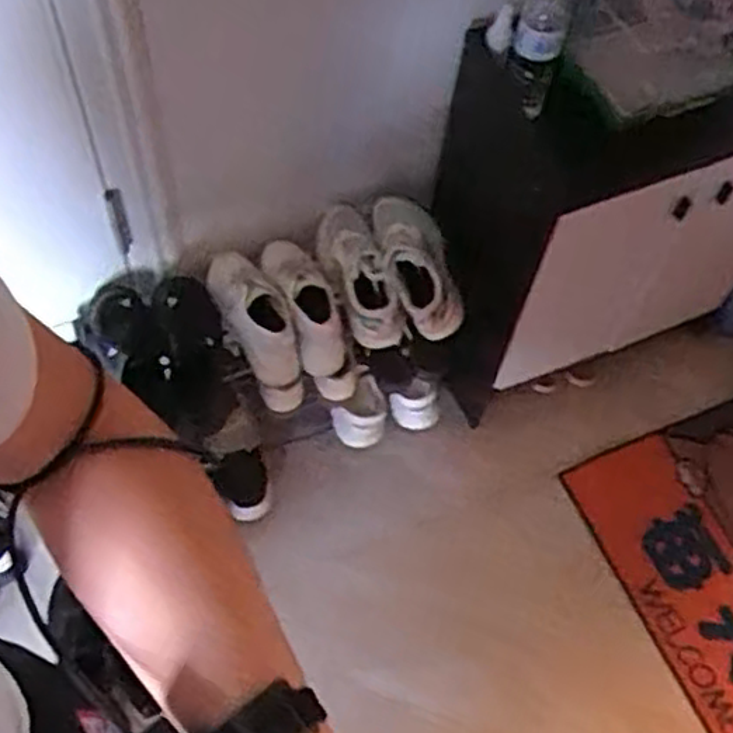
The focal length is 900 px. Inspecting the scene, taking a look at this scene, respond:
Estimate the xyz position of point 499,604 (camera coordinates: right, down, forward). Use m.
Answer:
(0.256, 0.459, 1.722)

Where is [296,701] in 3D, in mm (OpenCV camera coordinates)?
(-36, 176, 471)

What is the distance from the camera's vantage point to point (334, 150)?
5.139 ft

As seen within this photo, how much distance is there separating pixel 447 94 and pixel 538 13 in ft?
0.780

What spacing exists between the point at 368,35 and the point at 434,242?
1.144ft

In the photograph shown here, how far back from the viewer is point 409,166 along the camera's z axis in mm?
1515

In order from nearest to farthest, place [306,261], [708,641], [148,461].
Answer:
[148,461] → [306,261] → [708,641]

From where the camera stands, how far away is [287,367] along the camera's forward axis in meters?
1.483

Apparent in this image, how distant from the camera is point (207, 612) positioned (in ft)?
1.599

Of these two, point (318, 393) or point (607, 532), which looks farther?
point (607, 532)

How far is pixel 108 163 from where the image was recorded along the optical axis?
1.229m

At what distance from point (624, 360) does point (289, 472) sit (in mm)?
765

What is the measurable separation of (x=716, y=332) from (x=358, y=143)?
981 millimetres

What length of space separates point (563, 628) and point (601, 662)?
90 mm

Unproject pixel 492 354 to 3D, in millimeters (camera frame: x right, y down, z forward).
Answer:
(235, -22, 1671)

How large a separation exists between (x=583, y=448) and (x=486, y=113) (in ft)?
2.614

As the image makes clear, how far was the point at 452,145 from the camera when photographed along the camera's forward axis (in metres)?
1.445

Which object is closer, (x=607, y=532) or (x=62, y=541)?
(x=62, y=541)

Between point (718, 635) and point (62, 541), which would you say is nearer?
point (62, 541)

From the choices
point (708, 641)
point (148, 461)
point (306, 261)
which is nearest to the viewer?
point (148, 461)

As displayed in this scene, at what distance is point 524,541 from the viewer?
5.865ft

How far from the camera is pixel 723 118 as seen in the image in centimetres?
138.9

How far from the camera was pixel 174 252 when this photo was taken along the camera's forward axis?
144.0 cm
